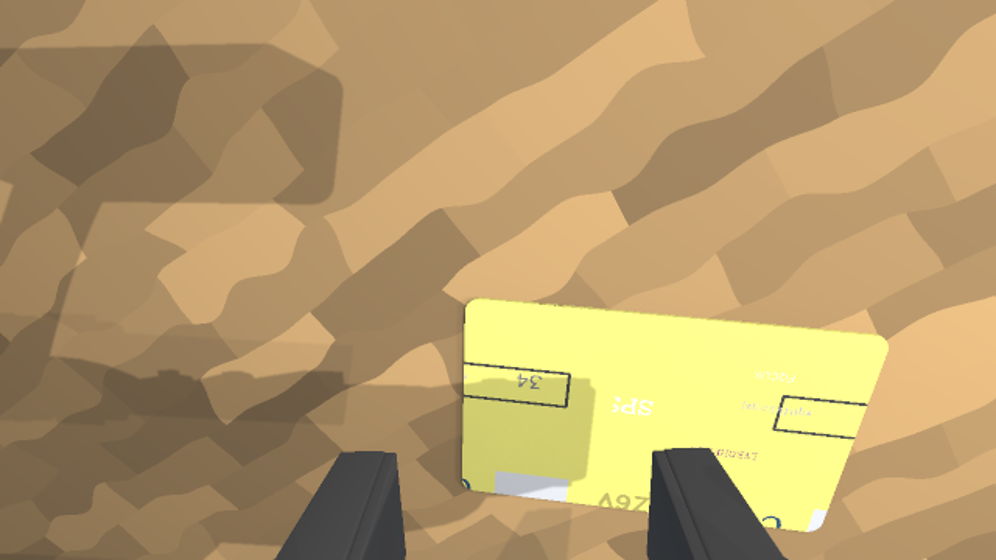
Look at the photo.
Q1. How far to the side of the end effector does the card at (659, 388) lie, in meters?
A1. Something like 0.030 m right.

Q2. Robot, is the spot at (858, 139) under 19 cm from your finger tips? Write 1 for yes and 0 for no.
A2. 1

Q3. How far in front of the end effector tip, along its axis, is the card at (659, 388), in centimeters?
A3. 3.2 cm along the approach axis.

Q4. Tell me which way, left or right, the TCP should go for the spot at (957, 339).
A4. I'm going with right.

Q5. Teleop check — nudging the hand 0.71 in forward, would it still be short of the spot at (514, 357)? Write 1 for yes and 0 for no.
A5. 1

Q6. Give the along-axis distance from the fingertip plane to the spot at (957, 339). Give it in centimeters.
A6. 2.5 cm in the pointing direction.

